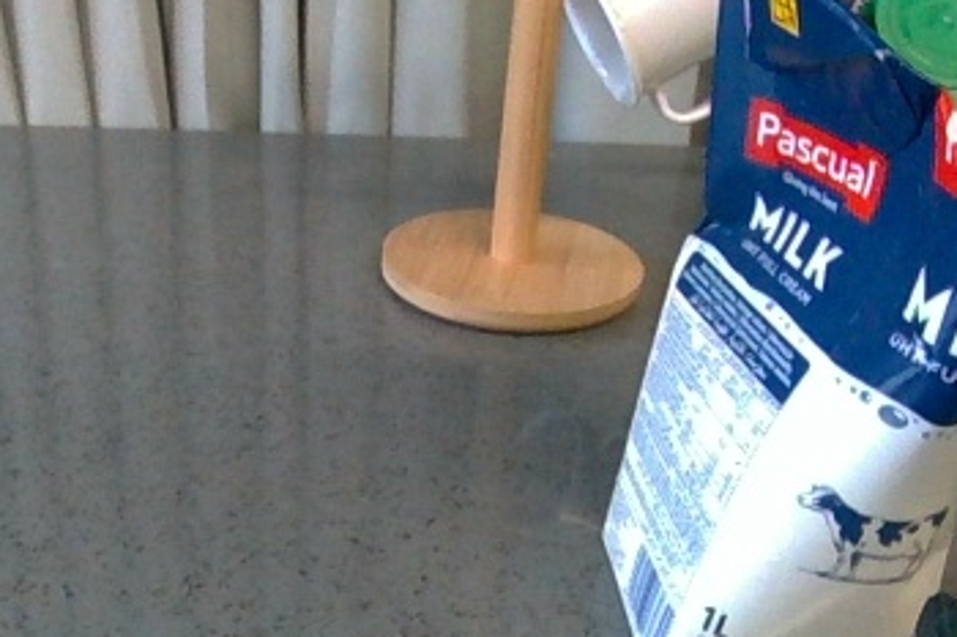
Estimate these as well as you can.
**Question:** If the green cap at (947,17) started tipping sideways toward the wooden mug tree at (509,269), which side of the green cap at (947,17), left or right as the camera sees it, would need a brace?
**Answer:** left

**Question:** If something moved straight from the lens to each object at the same pace, which trip, to the cup at (643,9) or the green cap at (947,17), would be quicker?
**Answer:** the green cap

**Question:** To hide the green cap at (947,17), which half of the photo should you cover, the left or right?
**Answer:** right

**Question:** Would tapping the cup at (643,9) from the right move it closer to the middle of the image?
**Answer:** yes

